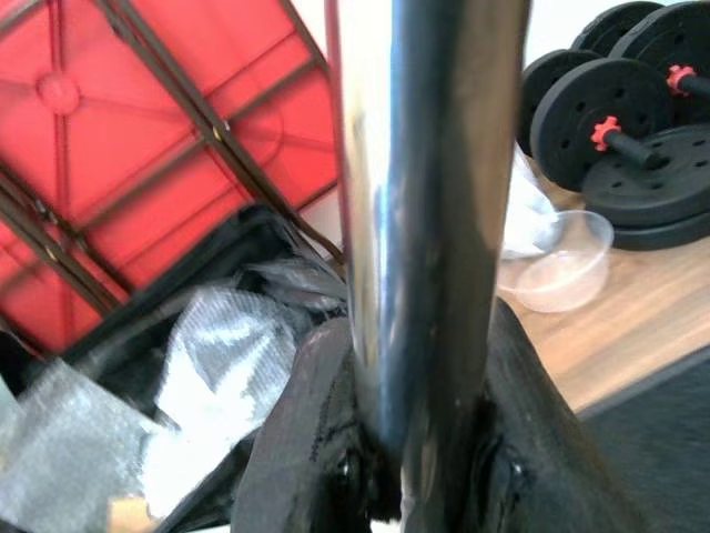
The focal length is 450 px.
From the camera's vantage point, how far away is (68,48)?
2.500ft

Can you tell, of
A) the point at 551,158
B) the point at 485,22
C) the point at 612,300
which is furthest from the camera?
the point at 551,158

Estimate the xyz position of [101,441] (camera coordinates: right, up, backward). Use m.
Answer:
(-0.315, -0.222, -0.553)

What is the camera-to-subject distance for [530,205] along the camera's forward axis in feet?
2.225

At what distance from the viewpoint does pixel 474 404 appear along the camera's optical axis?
63mm

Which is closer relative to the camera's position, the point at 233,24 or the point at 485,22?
the point at 485,22

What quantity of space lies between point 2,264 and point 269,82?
0.621 m

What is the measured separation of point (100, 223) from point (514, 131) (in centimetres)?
96.1

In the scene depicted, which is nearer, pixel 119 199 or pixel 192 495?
pixel 192 495

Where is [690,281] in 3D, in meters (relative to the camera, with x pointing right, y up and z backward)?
(0.386, -0.023, -0.520)

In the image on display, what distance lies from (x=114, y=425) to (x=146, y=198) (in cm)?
45.4

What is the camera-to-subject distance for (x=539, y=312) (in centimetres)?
60.6

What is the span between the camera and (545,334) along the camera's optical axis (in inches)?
22.56

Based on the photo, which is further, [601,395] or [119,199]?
[119,199]

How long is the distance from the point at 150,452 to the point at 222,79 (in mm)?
630

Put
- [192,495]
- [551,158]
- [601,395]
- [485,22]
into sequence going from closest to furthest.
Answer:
[485,22] < [192,495] < [601,395] < [551,158]

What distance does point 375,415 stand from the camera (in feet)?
0.204

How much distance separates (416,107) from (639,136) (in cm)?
75.7

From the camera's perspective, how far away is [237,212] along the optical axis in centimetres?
66.2

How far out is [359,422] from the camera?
0.064 metres

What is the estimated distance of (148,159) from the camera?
0.841 m

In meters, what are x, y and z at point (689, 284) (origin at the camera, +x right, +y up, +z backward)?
(0.383, -0.027, -0.517)

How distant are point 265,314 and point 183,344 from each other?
10.4cm
